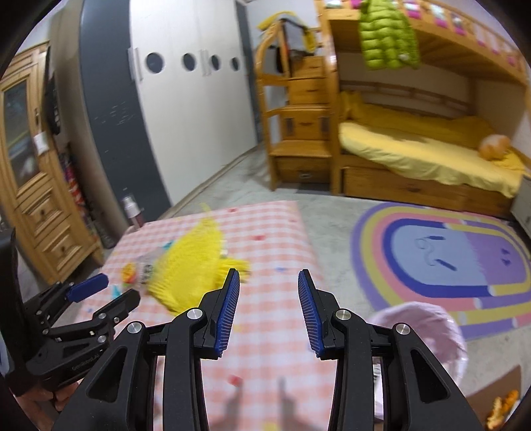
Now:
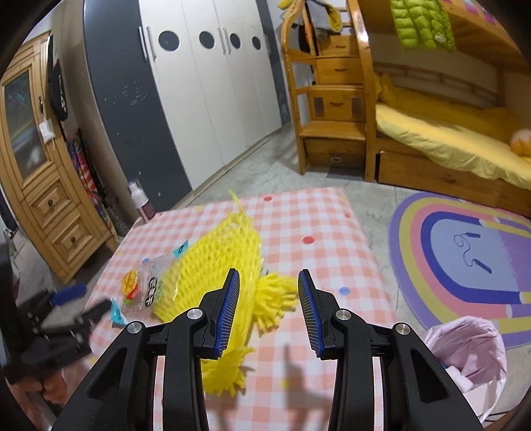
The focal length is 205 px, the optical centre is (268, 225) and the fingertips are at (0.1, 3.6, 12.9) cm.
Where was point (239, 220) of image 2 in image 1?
[209, 224]
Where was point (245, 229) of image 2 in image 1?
[214, 232]
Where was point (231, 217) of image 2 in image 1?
[203, 222]
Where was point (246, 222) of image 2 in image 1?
[214, 226]
